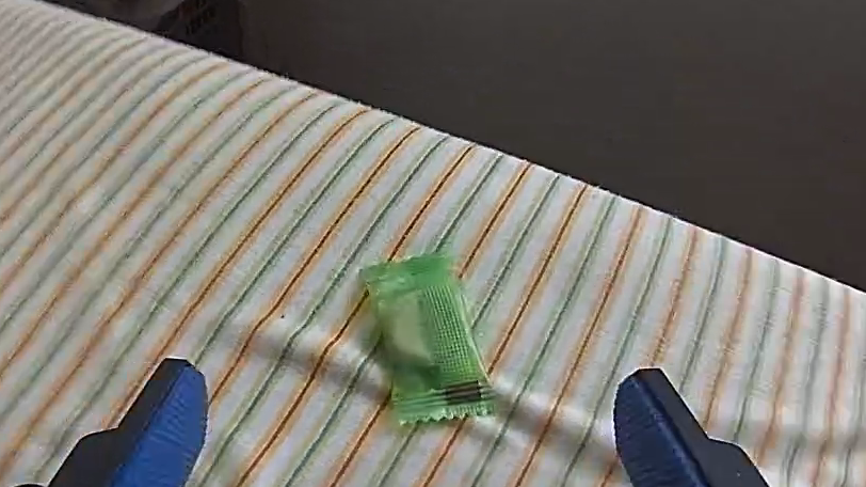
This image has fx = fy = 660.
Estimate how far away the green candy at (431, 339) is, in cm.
16.5
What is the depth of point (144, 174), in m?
0.19
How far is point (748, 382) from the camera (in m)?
0.15
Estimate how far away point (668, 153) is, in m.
0.65
